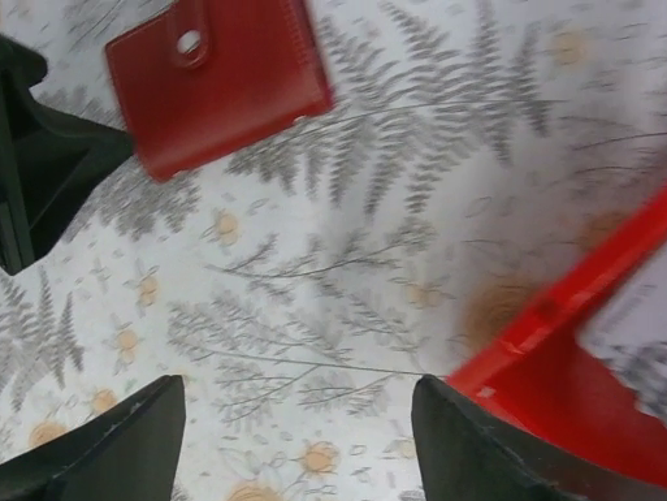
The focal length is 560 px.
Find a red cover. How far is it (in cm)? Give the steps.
Pixel: (219, 78)
Endpoints: (123, 110), (311, 31)
Apparent size = √((311 - 123)² + (110 - 31)²) = 204 px
Actual size ≈ 10.4 cm
Depth = focal length × actual size / apparent size = 560 × 10.4 / 204 = 28.5 cm
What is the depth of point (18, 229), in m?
0.207
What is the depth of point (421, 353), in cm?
27.2
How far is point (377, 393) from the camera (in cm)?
28.2
